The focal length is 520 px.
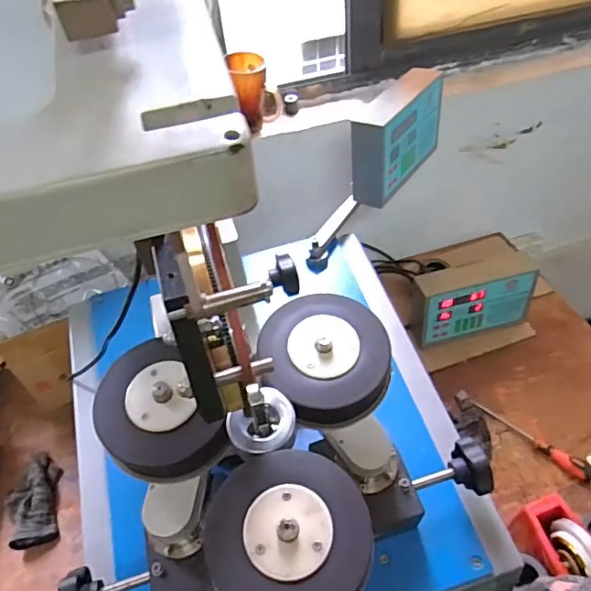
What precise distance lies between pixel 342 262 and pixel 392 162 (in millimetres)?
179

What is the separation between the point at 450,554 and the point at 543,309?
636 mm

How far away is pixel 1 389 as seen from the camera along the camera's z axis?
1.056 metres

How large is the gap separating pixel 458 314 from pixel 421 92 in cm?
40.7

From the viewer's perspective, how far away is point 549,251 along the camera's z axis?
1.334 metres

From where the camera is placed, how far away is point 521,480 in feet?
2.788

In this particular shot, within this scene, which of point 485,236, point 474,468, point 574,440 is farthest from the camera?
point 485,236

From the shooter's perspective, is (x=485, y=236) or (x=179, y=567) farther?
(x=485, y=236)

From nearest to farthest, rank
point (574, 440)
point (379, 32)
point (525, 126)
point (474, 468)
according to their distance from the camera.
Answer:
1. point (474, 468)
2. point (574, 440)
3. point (379, 32)
4. point (525, 126)

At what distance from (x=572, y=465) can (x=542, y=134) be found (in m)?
0.676

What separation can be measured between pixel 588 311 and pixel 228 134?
174.2cm

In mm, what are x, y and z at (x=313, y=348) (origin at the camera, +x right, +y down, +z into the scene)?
(18, 52, 518)

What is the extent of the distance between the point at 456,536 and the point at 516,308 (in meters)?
0.535

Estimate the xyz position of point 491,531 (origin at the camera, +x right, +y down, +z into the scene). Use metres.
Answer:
(0.235, 0.282, 0.623)

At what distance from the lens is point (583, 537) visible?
0.675 m

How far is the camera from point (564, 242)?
1.366m

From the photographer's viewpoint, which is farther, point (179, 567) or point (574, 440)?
point (574, 440)

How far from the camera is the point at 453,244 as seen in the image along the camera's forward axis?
3.913ft

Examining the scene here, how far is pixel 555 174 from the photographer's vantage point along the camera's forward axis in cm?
120.9

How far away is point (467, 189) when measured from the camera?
1137mm

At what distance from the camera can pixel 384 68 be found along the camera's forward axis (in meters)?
0.992

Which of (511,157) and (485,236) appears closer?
(511,157)

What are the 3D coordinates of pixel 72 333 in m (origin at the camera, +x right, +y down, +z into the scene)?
(-0.356, 0.061, 0.833)
